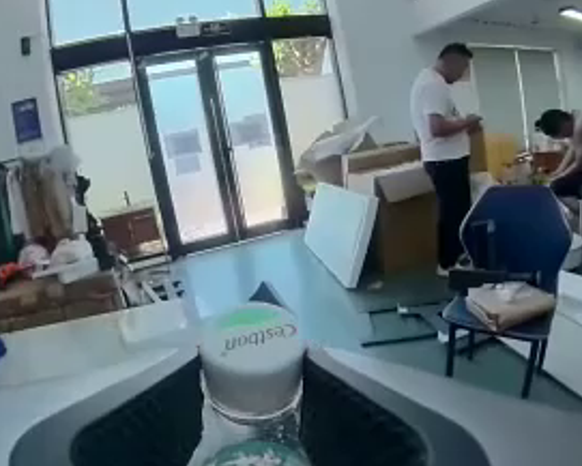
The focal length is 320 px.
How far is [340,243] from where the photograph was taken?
2520mm

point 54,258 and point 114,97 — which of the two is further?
point 114,97

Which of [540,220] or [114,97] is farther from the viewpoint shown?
[114,97]

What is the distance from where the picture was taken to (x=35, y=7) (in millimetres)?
2258

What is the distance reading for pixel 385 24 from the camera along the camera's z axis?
357.5 centimetres

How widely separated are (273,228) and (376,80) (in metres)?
2.237

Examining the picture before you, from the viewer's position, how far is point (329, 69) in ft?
12.377

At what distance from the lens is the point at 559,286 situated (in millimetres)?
1073

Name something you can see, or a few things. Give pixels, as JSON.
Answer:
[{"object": "white cap", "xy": [252, 351]}]

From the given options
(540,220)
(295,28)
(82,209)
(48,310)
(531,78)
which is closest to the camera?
(540,220)

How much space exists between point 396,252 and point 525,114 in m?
4.721

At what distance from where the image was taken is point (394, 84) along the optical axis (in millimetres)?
3775

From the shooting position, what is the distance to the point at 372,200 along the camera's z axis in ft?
7.139

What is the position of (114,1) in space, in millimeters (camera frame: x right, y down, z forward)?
(-1924, -2534, 2728)

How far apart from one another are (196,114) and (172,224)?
1.273 metres

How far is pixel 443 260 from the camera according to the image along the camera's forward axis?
2201 mm

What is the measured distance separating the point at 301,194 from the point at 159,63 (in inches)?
88.91

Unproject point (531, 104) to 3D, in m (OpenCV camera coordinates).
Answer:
(4.407, -2.189, 4.928)
